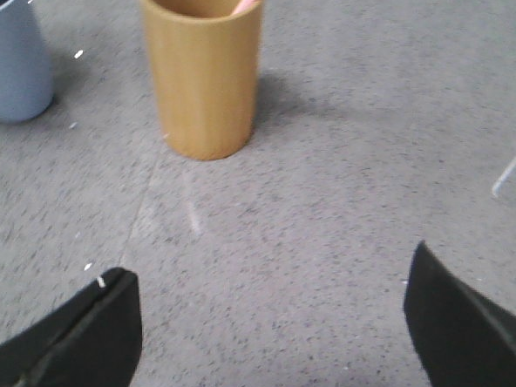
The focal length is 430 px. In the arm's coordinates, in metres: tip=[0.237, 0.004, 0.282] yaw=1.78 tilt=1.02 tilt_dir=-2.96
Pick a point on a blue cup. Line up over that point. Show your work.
Blue cup: at (19, 86)
Where the gripper would land: below the picture
Error right in the picture ~ -0.188 m
Error up in the picture ~ 0.219 m
Picture right, in the arm's axes = (cos(yaw), sin(yaw)) = (cos(1.78), sin(1.78)) = (-0.208, 0.978)
Picture up, in the arm's axes = (-sin(yaw), cos(yaw)) = (-0.978, -0.208)
Move = error right * picture right + error up * picture up = -0.188 * (-0.208, 0.978) + 0.219 * (-0.978, -0.208) = (-0.175, -0.229) m
Goal = tip + move = (0.237, 0.004) + (-0.175, -0.229) = (0.062, -0.225) m
Length of the move = sqrt((-0.175)**2 + (-0.229)**2) = 0.288 m
Already lined up (within 0.02 m)? 0.288 >= 0.02, so no
